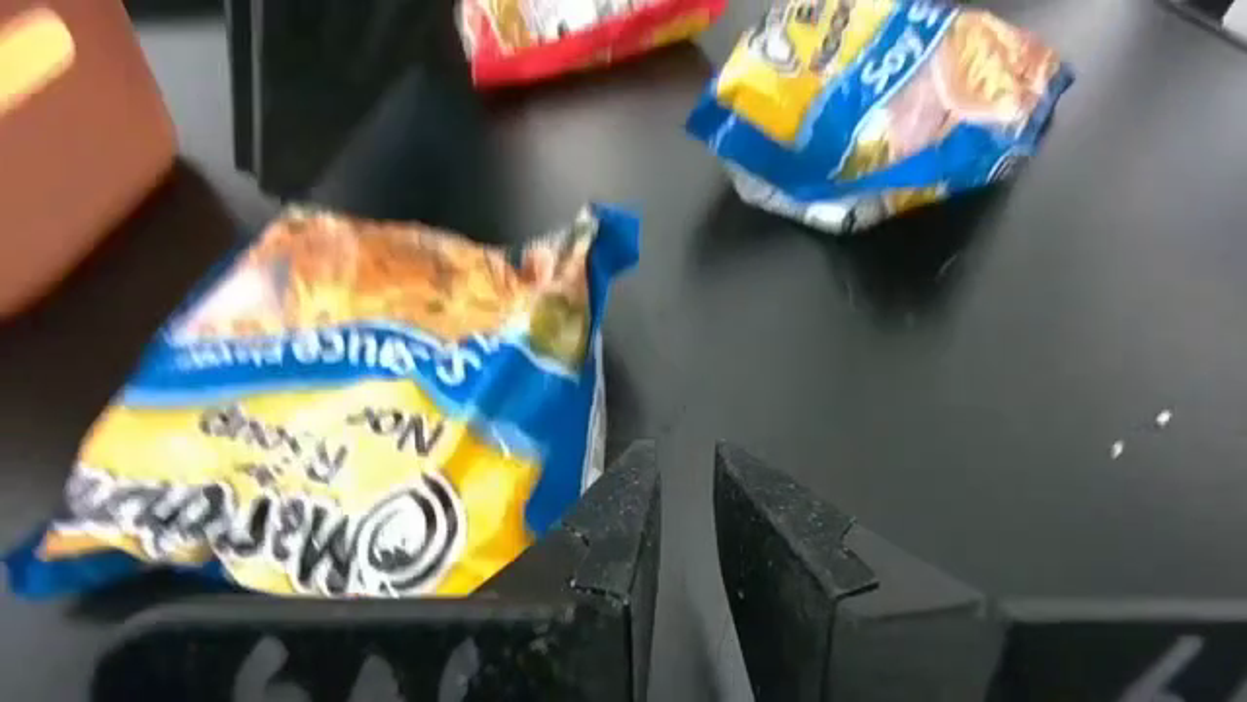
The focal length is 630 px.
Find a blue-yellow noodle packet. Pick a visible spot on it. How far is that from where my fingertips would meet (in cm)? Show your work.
Where the fingertips would meet: pixel (687, 467), depth ≈ 11.0 cm
Blue-yellow noodle packet: pixel (877, 106), depth ≈ 20.7 cm
Forward = object depth − fingertip depth = 20.7 − 11.0 = 9.7 cm
Right of the fingertips ≈ 7.2 cm
Down from the fingertips ≈ -10.2 cm
Straight-line distance = √(forward² + right² + down²) = √(9.7² + 7.2² + (-10.2)²) = 15.8 cm
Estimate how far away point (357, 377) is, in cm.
14.0
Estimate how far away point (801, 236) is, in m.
0.213
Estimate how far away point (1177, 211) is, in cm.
21.4
